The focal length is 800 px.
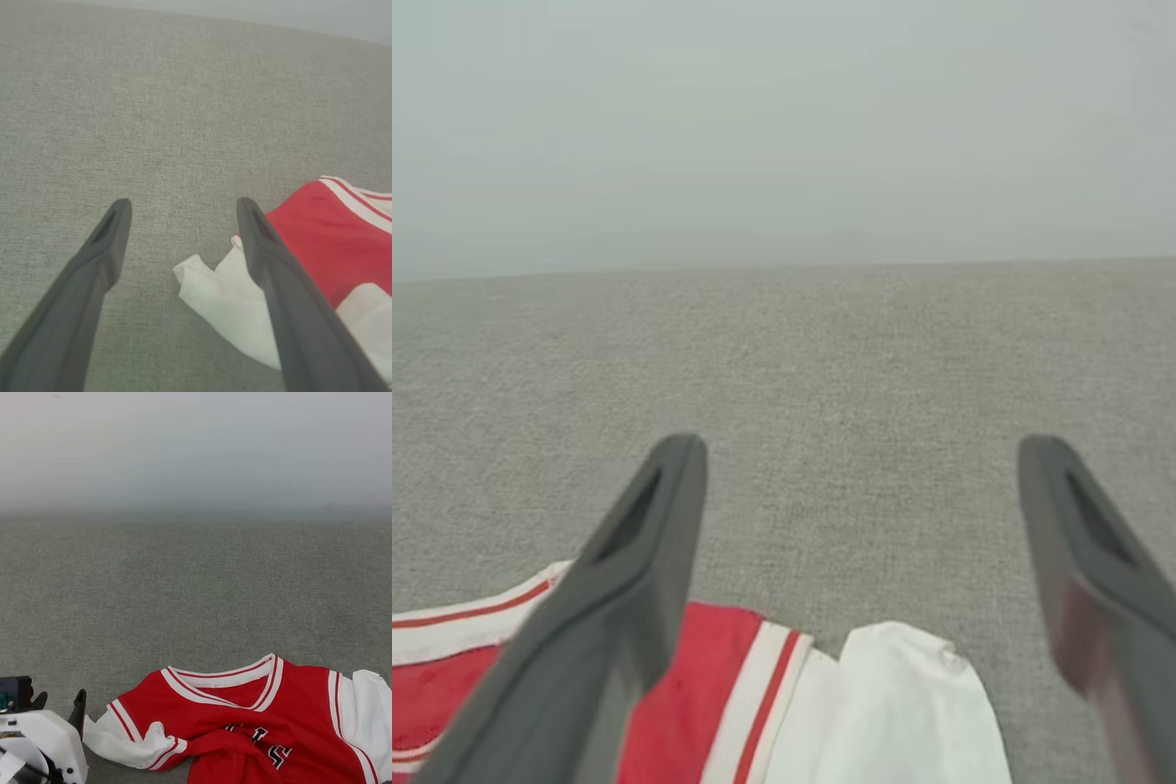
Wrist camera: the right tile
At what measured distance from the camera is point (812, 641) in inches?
9.94

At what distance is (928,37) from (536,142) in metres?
0.324

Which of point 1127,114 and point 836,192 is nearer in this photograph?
point 1127,114

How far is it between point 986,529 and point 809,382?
0.403 feet

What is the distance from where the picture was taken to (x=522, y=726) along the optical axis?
0.068 m

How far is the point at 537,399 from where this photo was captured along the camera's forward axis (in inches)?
15.49

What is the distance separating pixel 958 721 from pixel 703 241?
523 mm

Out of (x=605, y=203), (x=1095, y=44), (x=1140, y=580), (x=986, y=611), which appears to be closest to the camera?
(x=1140, y=580)

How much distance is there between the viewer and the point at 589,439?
1.179ft

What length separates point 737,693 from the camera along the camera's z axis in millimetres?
237

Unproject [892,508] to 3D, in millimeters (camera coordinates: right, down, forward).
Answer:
(41, 44, 293)

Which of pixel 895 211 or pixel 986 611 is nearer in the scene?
pixel 986 611

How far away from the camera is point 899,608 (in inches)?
10.15

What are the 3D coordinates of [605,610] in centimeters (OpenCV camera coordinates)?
(-1.8, 2.2, 8.0)

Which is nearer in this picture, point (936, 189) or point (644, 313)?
point (644, 313)

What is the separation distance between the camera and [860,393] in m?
0.357

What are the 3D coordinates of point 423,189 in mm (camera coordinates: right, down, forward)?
(-310, -175, 710)

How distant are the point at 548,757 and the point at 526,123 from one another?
66.3cm

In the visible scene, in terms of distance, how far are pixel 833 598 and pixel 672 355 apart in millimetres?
185

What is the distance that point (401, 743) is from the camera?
0.245 m

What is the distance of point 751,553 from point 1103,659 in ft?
0.714

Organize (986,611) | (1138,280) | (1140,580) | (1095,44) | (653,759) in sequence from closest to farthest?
1. (1140,580)
2. (653,759)
3. (986,611)
4. (1138,280)
5. (1095,44)

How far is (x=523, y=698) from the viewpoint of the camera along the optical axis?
71 mm
